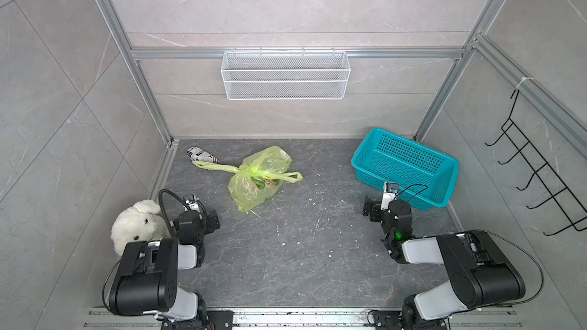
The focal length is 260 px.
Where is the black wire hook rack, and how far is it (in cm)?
(580, 219), 58.6 cm
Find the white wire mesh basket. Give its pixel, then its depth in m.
(318, 78), 0.900 m
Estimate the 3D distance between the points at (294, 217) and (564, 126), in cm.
76.7
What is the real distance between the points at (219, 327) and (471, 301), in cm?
63.1
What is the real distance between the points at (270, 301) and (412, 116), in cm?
96.5
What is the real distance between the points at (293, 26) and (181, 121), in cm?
64.7
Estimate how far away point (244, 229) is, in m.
0.948
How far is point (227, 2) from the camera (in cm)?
81.3
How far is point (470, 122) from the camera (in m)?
0.955
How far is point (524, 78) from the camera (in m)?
0.705
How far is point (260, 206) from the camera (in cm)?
100.0
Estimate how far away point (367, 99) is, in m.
1.098
